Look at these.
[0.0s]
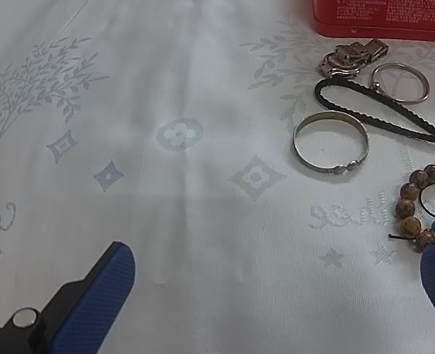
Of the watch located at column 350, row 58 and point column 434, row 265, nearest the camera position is point column 434, row 265.
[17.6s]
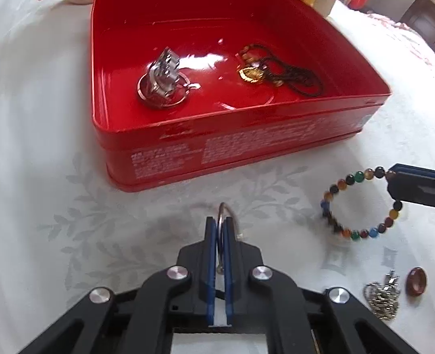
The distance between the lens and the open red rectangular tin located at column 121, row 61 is 23cm.
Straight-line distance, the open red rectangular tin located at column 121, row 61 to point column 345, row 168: 25cm.
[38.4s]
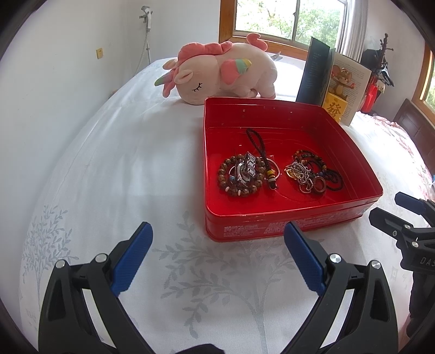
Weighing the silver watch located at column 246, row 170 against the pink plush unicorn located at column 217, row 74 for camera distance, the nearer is the silver watch.
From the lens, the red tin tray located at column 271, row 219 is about 14cm away.
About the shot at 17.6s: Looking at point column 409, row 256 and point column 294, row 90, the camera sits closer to point column 409, row 256.
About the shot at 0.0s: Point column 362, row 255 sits 17cm from the camera.
